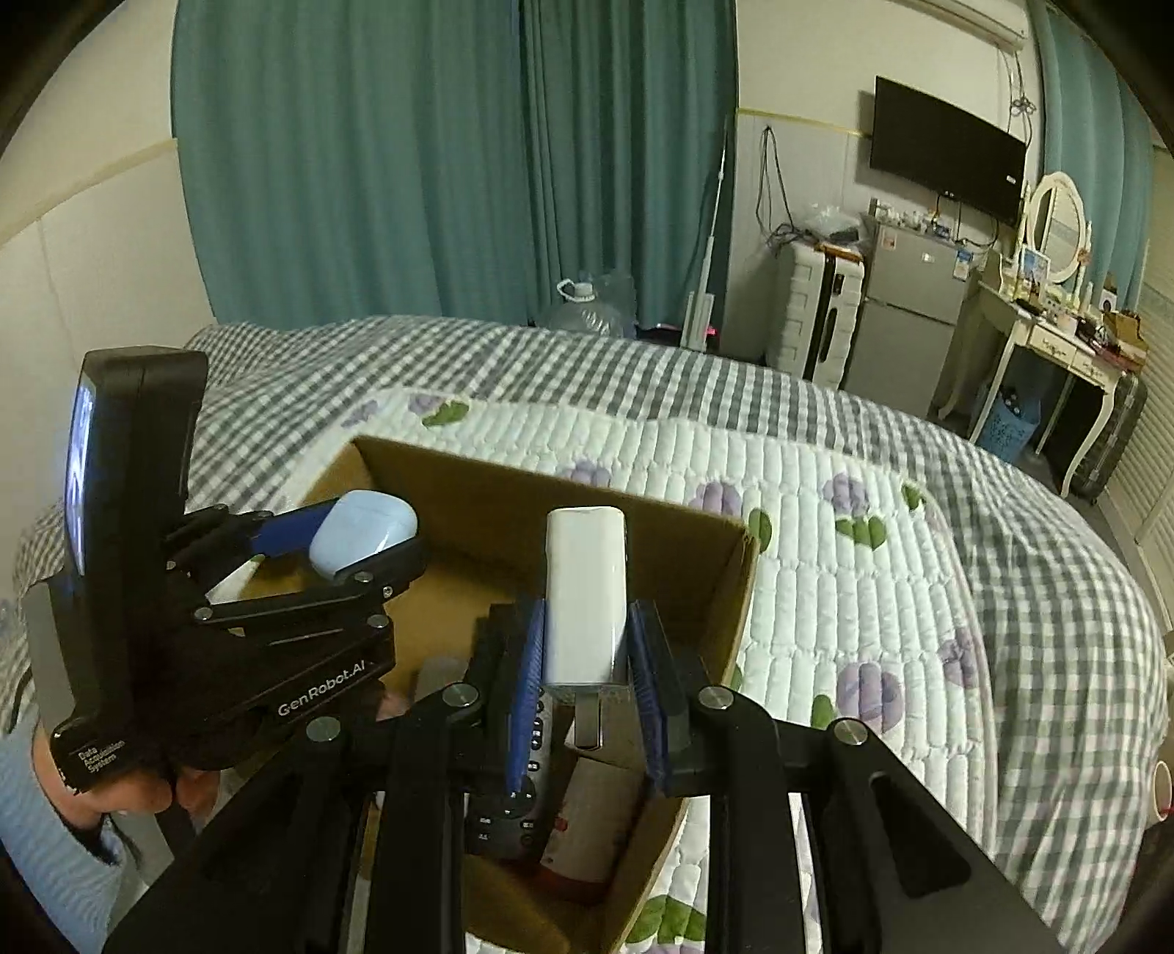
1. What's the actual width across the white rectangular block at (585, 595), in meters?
0.022 m
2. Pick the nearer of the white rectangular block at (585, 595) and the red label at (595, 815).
The white rectangular block
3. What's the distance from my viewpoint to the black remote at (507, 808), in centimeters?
18.9 cm
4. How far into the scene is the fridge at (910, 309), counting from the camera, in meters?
1.220 m
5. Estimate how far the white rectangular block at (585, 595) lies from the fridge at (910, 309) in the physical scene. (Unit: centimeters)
174.8 cm
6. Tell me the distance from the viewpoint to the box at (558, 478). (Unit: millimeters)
204 mm
